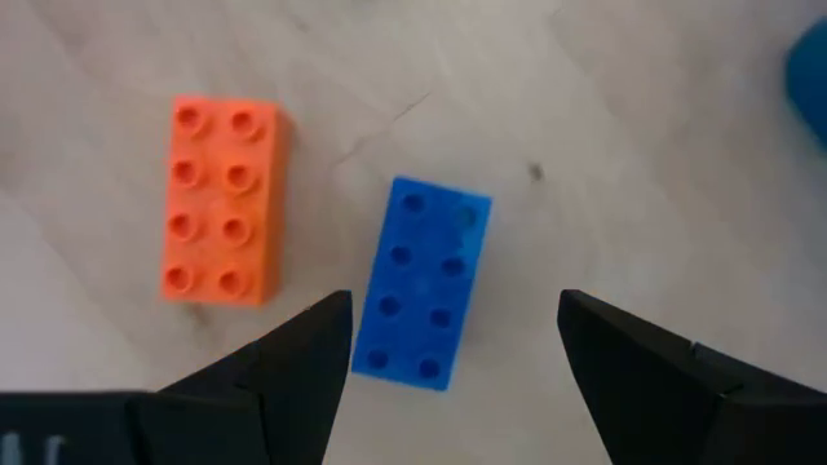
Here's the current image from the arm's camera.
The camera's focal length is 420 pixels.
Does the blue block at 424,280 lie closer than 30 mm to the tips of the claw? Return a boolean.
true
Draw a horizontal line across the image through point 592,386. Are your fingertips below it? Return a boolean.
false
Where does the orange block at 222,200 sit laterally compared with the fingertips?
left 66 mm
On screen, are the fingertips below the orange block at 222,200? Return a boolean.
true
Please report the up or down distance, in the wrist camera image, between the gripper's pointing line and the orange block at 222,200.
up 22 mm
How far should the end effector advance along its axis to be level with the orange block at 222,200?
22 mm
